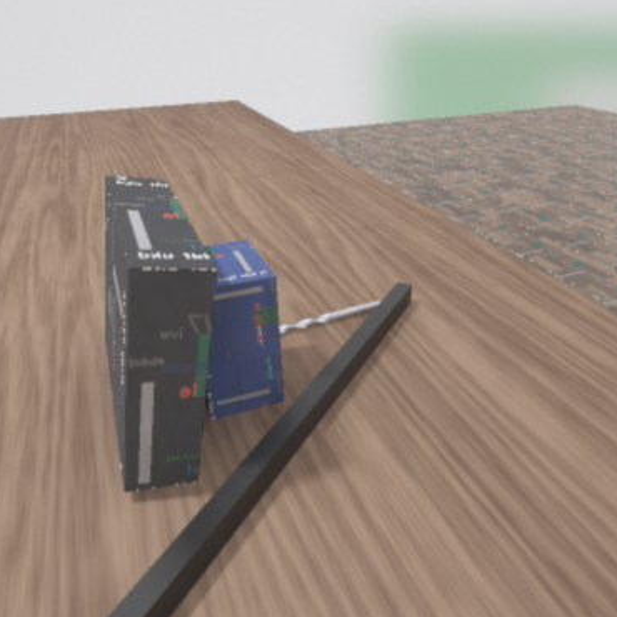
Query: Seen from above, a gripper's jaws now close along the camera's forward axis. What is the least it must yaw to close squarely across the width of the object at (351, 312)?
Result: approximately 25°
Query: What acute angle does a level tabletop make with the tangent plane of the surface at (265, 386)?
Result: approximately 90°
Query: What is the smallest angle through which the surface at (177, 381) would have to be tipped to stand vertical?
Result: approximately 0°
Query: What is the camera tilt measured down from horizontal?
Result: approximately 28°
